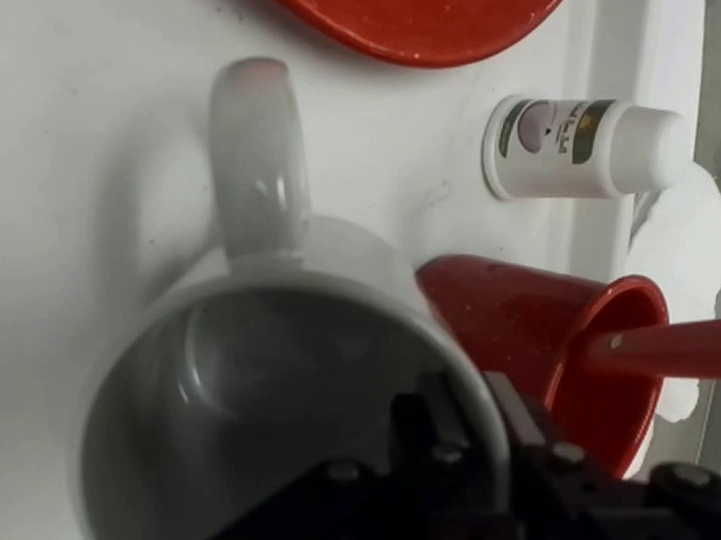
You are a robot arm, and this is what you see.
<question>Which side is the small white bottle on compared to the white mug in the image, right or left?</question>
<answer>right</answer>
<question>Considering only the image's vertical axis, to reach the small white bottle, which way does the white mug need to move?</question>
<answer>up</answer>
<question>Is the small white bottle narrow enough to fit between fingers with a 4.8 centimetres opening? True or false?</question>
<answer>true</answer>
